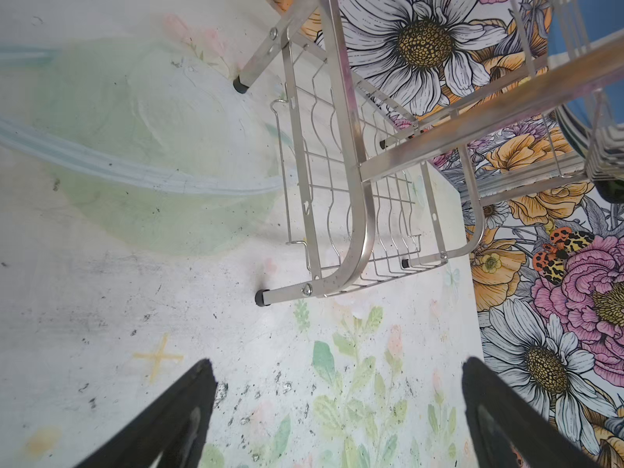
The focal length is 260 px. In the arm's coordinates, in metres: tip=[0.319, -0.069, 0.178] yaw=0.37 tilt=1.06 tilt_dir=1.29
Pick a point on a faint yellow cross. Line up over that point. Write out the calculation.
Faint yellow cross: at (159, 359)
Where the gripper would land: (180, 342)
Offset right in the picture ~ -0.013 m
Offset up in the picture ~ -0.010 m
Picture right, in the arm's axes = (cos(yaw), sin(yaw)) = (cos(0.37), sin(0.37)) = (0.932, 0.362)
Picture up, in the arm's axes = (-sin(yaw), cos(yaw)) = (-0.362, 0.932)
Move = offset right * picture right + offset up * picture up = -0.013 * (0.932, 0.362) + (-0.010) * (-0.362, 0.932) = (-0.008, -0.014) m
Goal = tip + move = (0.319, -0.069) + (-0.008, -0.014) = (0.311, -0.083) m
Distance to move = sqrt((-0.008)**2 + (-0.014)**2) = 0.016 m
Already lined up (within 0.02 m)? 0.016 < 0.02, so yes
